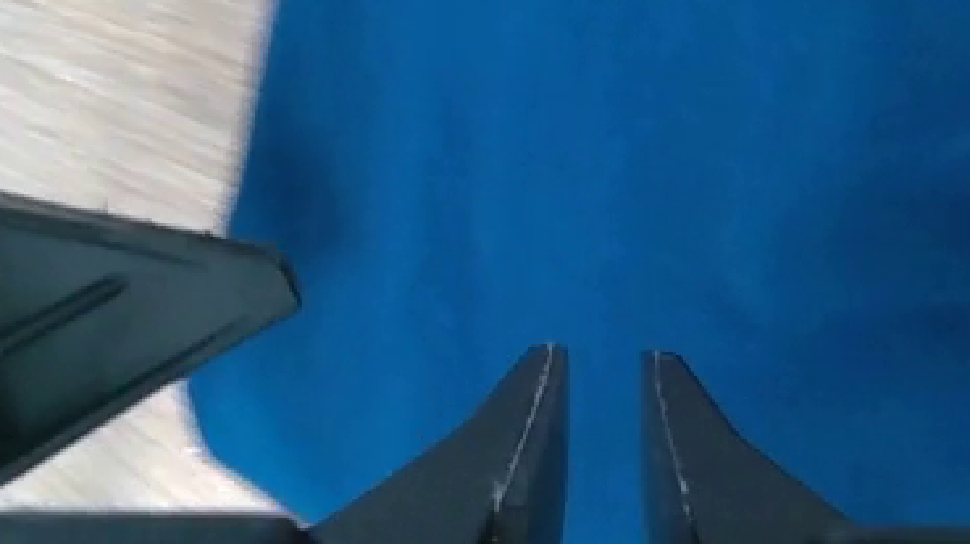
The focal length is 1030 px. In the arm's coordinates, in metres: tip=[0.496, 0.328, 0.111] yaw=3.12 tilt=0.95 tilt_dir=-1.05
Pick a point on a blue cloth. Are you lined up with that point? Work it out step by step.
Blue cloth: at (726, 45)
Going straight down, the gripper lands at: (782, 318)
Offset right in the picture ~ -0.012 m
Offset up in the picture ~ 0.052 m
Picture right, in the arm's axes = (cos(yaw), sin(yaw)) = (cos(3.12), sin(3.12)) = (-1.000, 0.022)
Picture up, in the arm's axes = (-sin(yaw), cos(yaw)) = (-0.022, -1.000)
Move = offset right * picture right + offset up * picture up = -0.012 * (-1.000, 0.022) + 0.052 * (-0.022, -1.000) = (0.011, -0.052) m
New position = tip + move = (0.496, 0.328) + (0.011, -0.052) = (0.507, 0.276) m
Length of the move = sqrt(0.011**2 + (-0.052)**2) = 0.053 m
Lined up (within 0.02 m)? 0.053 >= 0.02, so no
